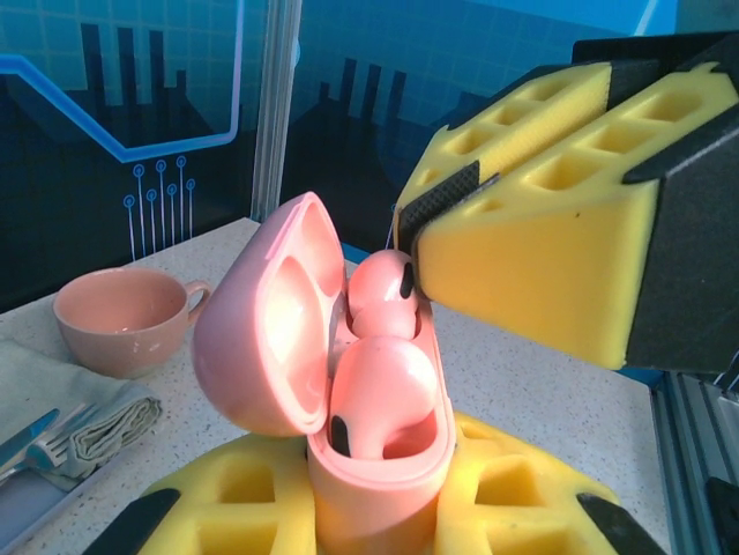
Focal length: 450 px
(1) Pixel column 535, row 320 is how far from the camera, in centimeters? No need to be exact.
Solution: approx. 8 cm
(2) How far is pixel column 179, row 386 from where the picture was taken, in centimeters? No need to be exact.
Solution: approx. 45 cm
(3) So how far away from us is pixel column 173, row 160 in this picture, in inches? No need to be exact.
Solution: approx. 25 in
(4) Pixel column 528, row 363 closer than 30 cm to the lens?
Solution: no
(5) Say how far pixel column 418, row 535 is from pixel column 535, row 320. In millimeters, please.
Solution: approx. 41 mm
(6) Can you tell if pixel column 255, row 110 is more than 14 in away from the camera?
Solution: yes
